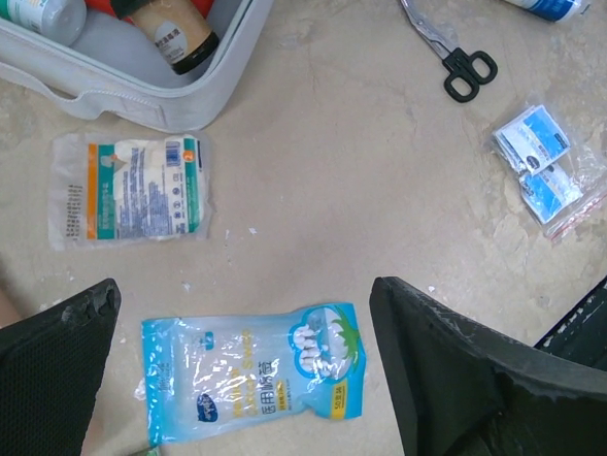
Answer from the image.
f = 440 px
the brown medicine bottle at (171, 22) forward separation from fingertips along the gripper's pointing direction: 9.4 inches
the blue-white packet at (241, 370) L/R of the fingertips: left
sideways offset of the brown medicine bottle at (171, 22) from fingertips: 2.7 inches to the left
distance camera to the blue-white packet at (241, 370): 13.5 inches
